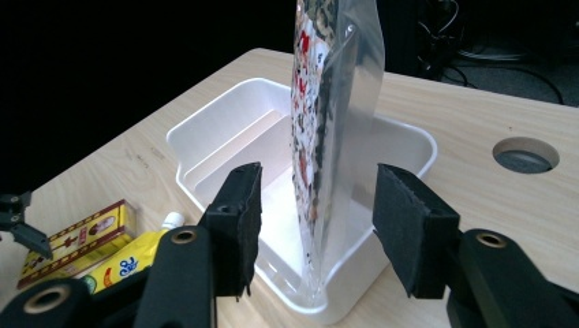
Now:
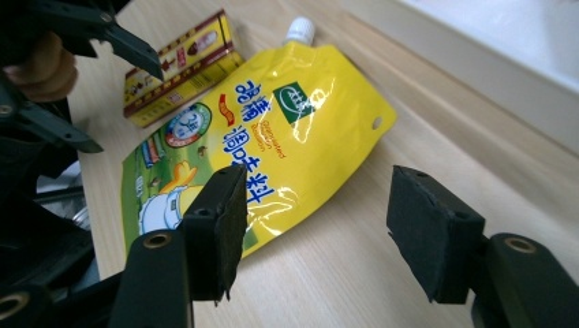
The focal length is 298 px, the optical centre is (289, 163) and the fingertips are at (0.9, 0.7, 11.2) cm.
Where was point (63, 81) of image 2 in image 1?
out of view
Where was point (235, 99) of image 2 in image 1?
[118, 272]
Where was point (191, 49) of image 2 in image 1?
[92, 230]
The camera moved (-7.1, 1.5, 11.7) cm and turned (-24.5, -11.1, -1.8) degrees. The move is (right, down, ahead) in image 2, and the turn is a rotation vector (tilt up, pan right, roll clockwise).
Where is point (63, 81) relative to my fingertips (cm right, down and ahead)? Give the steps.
Match in image 1: out of view, so can't triangulate
Estimated depth ≈ 24.1 cm
Right of the camera ≈ -18.5 cm
Down from the camera ≈ -6.8 cm
Offset = (right, down, depth) - fingertips = (-18.5, -6.8, 24.1) - (0.9, 0.7, 11.2) = (-19.4, -7.5, 12.9) cm
Between the fingers? no
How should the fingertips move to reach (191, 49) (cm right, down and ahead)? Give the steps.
Match in image 1: (92, 230)
Lens distortion: small
Without the rotation = (92, 230) rotated by (24.5, 11.1, 1.8) degrees = (167, 95)
Parallax in y = 95 - 49 = 46 px
Pixels from centre = 95 - 163 = -68 px
Depth = (focal length · move down - pixels from centre · move ahead) / parallax = (298 · 1.5 - (-68) · 11.7) / 46 = (447 - (-795.6)) / 46 = 1242.6 / 46 = 27.0 cm
Right of the camera = (x - centre x) · depth / focal length = (191 - 289) · 27.0 / 298 = -8.9 cm
Down from the camera = (y - centre y) · depth / focal length = (49 - 163) · 27.0 / 298 = -10.3 cm
Offset = (right, down, depth) - fingertips = (-8.9, -10.3, 27.0) - (0.9, 0.7, 11.2) = (-9.8, -11.0, 15.8) cm
Between the fingers? no
